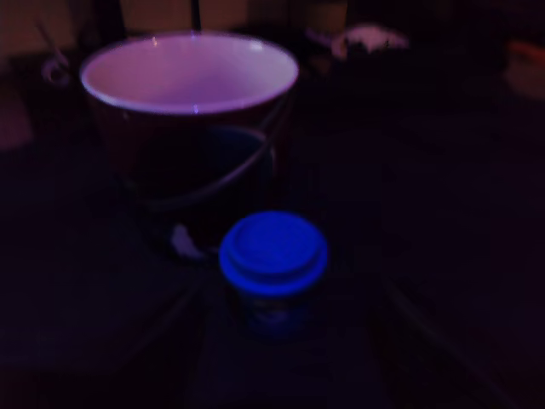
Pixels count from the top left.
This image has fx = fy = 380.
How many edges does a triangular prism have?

Nine edges

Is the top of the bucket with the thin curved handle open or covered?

The top of the bucket is open.

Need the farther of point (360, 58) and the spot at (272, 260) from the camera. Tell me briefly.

Point (360, 58), it's more distant.

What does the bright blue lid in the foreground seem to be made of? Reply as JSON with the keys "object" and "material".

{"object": "blue lid", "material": "plastic"}

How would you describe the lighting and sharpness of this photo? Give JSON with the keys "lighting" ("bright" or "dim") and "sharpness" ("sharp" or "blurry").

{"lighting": "dim", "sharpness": "blurry"}

